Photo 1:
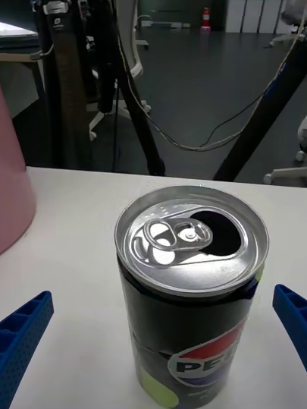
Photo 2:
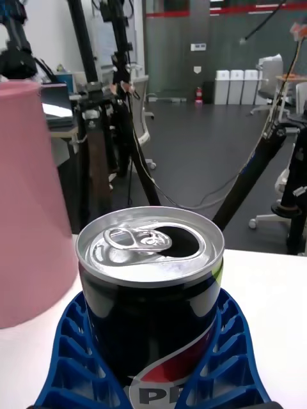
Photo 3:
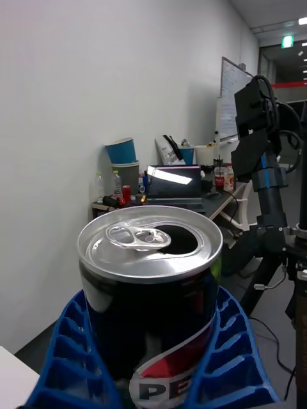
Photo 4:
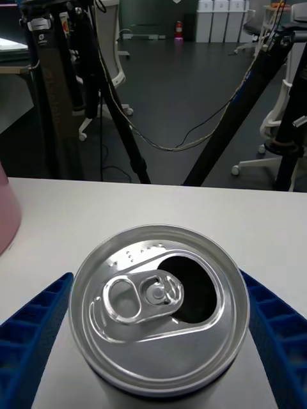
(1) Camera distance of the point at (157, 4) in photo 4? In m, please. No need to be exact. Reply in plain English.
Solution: Depth: 5.3 metres.
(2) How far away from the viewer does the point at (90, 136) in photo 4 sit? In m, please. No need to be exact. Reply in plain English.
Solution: The point at (90, 136) in photo 4 sits about 2.2 metres away.
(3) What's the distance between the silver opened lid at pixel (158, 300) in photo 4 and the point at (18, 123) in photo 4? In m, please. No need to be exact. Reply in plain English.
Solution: I'd say 2.8 metres.
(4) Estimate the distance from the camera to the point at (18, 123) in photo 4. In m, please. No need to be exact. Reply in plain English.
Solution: I'd say 2.4 metres.
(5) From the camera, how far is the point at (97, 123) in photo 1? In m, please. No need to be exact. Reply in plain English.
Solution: Depth: 2.4 metres.
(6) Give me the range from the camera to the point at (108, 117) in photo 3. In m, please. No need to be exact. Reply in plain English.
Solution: Roughly 1.7 metres from the viewpoint.
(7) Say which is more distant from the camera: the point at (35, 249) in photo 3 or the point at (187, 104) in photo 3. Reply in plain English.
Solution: The point at (187, 104) in photo 3 is deeper.
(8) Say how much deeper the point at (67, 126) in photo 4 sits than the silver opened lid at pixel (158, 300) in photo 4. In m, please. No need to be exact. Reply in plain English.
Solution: 0.5 metres behind.
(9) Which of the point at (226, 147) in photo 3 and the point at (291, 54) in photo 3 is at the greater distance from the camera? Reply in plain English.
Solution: I'd go with the point at (291, 54) in photo 3.
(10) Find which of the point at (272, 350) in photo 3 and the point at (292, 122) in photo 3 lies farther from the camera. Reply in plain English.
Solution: Looks like the point at (272, 350) in photo 3.
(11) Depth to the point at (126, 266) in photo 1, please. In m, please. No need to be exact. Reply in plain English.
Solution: Roughly 0.1 metres.
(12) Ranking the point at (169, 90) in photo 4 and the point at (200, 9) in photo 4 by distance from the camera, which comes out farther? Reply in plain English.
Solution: Looks like the point at (200, 9) in photo 4.
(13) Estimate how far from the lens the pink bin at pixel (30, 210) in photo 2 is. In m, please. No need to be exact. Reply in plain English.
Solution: Depth: 0.2 metres.
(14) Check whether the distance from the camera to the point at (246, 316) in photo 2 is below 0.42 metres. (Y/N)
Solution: Y
